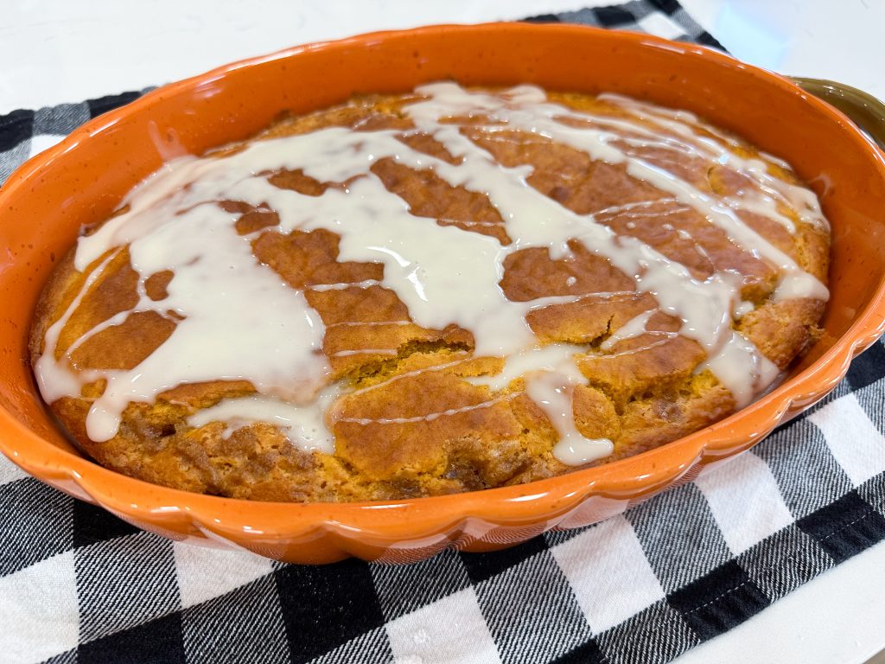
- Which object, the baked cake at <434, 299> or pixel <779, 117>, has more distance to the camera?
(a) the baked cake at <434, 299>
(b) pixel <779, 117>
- b
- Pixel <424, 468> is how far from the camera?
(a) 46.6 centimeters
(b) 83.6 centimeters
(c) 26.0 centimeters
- c
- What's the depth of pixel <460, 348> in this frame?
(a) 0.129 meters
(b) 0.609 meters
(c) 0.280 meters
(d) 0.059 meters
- c
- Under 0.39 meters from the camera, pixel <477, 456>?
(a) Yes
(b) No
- a
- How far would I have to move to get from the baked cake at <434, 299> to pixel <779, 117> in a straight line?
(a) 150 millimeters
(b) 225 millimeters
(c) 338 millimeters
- a
